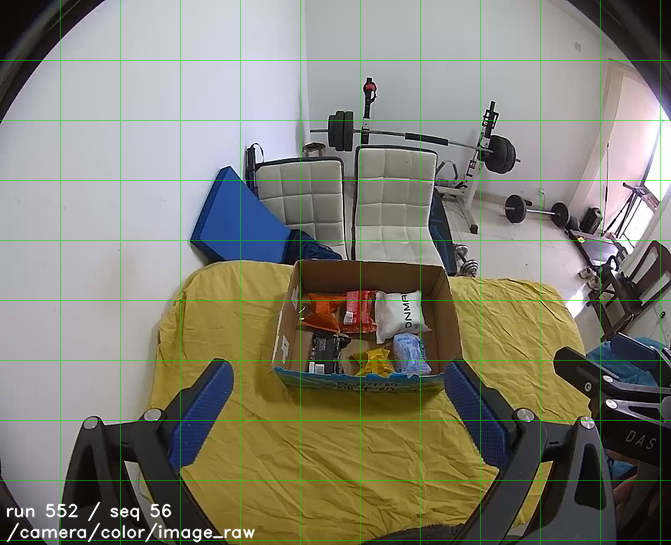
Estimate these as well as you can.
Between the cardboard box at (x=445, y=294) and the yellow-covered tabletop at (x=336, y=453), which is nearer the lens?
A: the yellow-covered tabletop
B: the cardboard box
A
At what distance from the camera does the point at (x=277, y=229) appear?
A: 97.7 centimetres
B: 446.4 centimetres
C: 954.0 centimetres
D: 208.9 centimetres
A
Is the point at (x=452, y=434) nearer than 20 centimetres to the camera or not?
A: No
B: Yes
A
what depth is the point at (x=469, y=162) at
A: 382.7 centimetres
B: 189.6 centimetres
B
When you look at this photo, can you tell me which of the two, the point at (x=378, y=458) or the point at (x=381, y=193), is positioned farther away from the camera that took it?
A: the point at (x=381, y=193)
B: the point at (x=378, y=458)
A
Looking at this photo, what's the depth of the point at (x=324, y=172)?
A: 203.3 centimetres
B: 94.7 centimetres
B
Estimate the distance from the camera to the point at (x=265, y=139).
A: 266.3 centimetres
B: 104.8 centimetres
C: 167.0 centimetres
B
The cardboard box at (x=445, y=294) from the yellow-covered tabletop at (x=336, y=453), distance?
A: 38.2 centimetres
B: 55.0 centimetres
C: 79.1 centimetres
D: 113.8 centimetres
A
